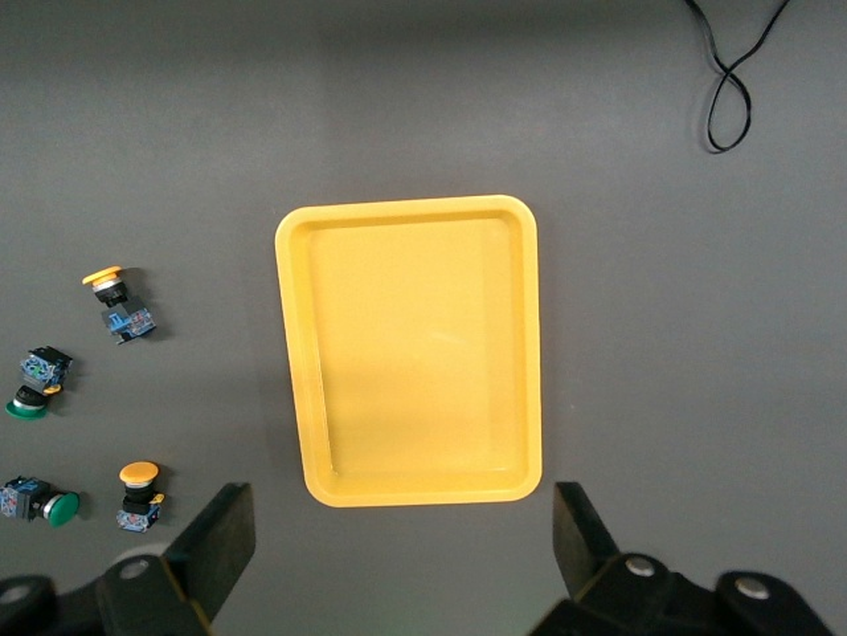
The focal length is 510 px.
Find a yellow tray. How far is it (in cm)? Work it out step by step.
Position in the image: (410, 297)
Edge pixels: (404, 201), (419, 503)
Apparent size = √((419 − 404)² + (503 − 201)²) = 302 px
Actual size ≈ 33.3 cm
Depth = focal length × actual size / apparent size = 510 × 33.3 / 302 = 56.2 cm
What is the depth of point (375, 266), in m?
0.551
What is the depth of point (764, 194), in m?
0.520
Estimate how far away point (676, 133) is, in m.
0.512
